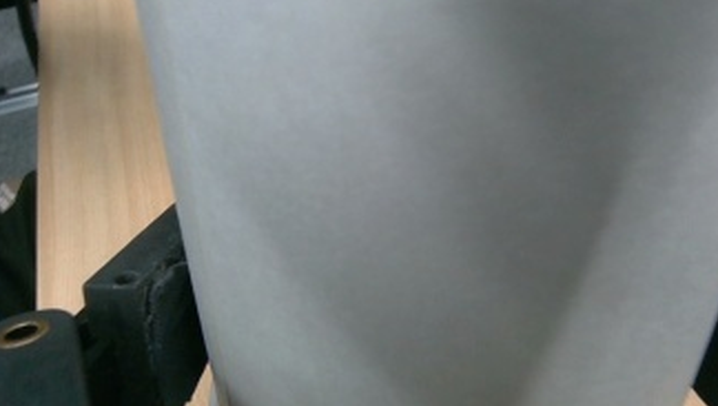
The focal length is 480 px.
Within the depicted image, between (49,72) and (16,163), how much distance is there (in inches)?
31.82

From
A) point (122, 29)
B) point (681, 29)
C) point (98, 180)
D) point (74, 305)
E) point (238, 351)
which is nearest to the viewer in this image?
point (681, 29)

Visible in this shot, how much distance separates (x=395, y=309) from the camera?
0.049m

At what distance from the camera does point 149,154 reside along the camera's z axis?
33.4 cm

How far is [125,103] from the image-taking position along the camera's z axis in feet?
1.201

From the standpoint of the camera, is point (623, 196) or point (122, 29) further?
point (122, 29)

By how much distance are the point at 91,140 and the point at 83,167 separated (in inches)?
0.98

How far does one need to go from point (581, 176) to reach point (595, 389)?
0.093 ft

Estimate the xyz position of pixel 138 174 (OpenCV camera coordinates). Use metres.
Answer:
(-0.144, -0.019, 0.324)

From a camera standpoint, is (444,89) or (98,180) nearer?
(444,89)

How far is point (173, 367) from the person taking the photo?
0.236ft

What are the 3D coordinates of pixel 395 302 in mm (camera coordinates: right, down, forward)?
(4, 10, 49)

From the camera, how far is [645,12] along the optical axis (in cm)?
3.4

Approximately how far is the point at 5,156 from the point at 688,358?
128.0 cm

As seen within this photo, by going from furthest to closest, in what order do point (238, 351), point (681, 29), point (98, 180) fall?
1. point (98, 180)
2. point (238, 351)
3. point (681, 29)

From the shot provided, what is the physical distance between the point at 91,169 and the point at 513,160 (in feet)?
1.127

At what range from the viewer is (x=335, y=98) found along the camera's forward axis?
1.57 inches

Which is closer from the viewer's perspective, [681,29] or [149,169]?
[681,29]

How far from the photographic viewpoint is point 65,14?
441mm

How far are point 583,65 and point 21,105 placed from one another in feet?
4.567

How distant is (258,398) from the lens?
0.065m

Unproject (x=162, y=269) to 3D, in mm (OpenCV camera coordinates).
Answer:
(-28, 9, 70)

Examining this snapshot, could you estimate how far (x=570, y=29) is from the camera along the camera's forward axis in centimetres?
3.5
